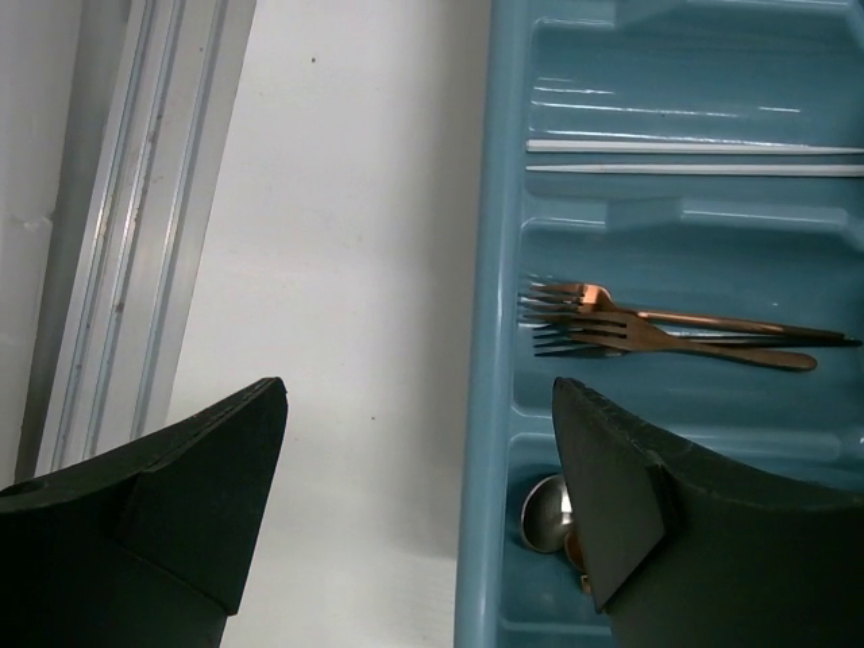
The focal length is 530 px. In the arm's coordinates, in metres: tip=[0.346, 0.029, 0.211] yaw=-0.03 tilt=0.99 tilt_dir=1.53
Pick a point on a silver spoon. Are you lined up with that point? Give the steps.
Silver spoon: at (547, 520)
Spot straight below the gripper: (423, 386)
Gap right in the image: about 0.073 m
Gap up in the image: about -0.081 m
Image right, in the arm's axes = (cos(yaw), sin(yaw)) = (cos(-0.03), sin(-0.03)) = (1.000, -0.030)
Image up, in the arm's axes = (-sin(yaw), cos(yaw)) = (0.030, 1.000)
Move = gap right * image right + gap up * image up = 0.073 * (1.000, -0.030) + (-0.081) * (0.030, 1.000) = (0.071, -0.083) m
Goal = tip + move = (0.346, 0.029) + (0.071, -0.083) = (0.417, -0.054) m
Length of the move = sqrt(0.071^2 + (-0.083)^2) = 0.109 m
Lined up (within 0.02 m)? 0.109 >= 0.02, so no
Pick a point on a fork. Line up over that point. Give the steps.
Fork: at (623, 331)
Spot straight below the gripper: (423, 386)
Gap right in the image: about 0.124 m
Gap up in the image: about 0.033 m
Image right, in the arm's axes = (cos(yaw), sin(yaw)) = (cos(-0.03), sin(-0.03)) = (1.000, -0.030)
Image up, in the arm's axes = (-sin(yaw), cos(yaw)) = (0.030, 1.000)
Move = gap right * image right + gap up * image up = 0.124 * (1.000, -0.030) + 0.033 * (0.030, 1.000) = (0.125, 0.029) m
Goal = tip + move = (0.346, 0.029) + (0.125, 0.029) = (0.471, 0.058) m
Length of the move = sqrt(0.125^2 + 0.029^2) = 0.128 m
Lined up before moving (within 0.02 m)? 0.128 >= 0.02, so no
